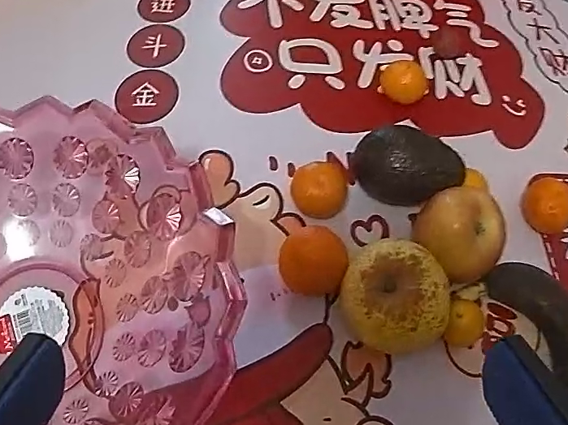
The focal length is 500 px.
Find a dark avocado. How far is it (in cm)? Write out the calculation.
Position in the image: (403, 165)
Opposite edges: (361, 185), (445, 143)
Apparent size = sqrt((445 - 361)**2 + (185 - 143)**2) = 94 px
Real size ~ 7.0 cm
Distance from the camera = focal length * real size / apparent size = 500 * 7.0 / 94 = 37.2 cm
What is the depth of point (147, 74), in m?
0.437
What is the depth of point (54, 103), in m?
0.321
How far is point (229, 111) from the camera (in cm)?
41.9
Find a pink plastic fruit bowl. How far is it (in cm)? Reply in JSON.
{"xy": [47, 216], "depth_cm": 33.3}
